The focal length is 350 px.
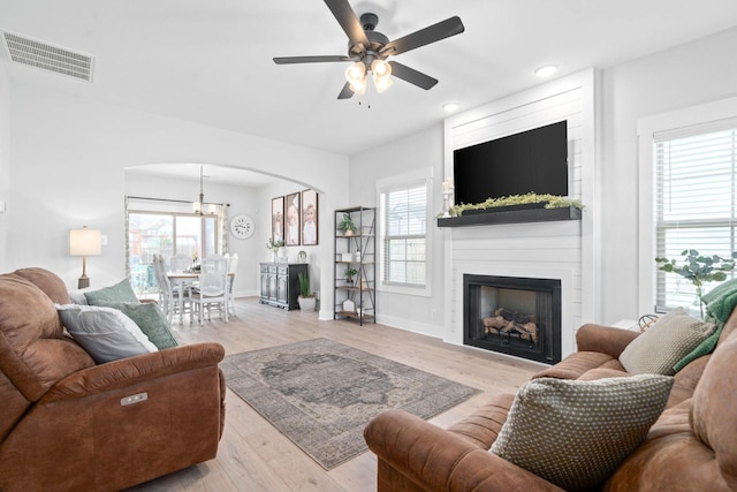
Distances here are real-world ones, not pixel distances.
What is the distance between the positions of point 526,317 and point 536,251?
76cm

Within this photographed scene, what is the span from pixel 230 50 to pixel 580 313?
155 inches

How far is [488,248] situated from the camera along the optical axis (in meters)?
4.07

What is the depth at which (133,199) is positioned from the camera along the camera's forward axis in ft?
24.6

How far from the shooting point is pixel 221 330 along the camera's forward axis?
16.9 feet

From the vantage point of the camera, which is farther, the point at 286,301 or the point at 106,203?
the point at 286,301

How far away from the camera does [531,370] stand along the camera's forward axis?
3438 mm

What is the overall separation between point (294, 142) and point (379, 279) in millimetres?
2531

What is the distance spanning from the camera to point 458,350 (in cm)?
411

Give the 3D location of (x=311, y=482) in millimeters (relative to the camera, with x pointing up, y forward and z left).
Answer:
(-1213, 1815, 293)

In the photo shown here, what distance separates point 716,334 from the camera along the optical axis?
63.5 inches

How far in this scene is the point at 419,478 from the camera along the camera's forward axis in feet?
3.31

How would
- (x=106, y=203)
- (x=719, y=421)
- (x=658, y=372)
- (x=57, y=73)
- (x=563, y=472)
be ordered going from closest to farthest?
(x=719, y=421)
(x=563, y=472)
(x=658, y=372)
(x=57, y=73)
(x=106, y=203)

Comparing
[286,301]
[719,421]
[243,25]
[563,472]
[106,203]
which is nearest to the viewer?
[719,421]

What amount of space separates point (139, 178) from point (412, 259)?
627 centimetres

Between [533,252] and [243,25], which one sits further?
[533,252]

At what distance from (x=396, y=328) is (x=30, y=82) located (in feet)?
16.7

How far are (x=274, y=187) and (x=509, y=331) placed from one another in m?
6.52

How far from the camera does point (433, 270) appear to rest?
4.84 meters

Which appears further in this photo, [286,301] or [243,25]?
[286,301]

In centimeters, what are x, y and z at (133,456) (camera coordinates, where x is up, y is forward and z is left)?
(-100, 168, 112)

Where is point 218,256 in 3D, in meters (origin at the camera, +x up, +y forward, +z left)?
(-0.17, 5.68, 2.41)

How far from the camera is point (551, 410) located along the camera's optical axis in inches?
32.7
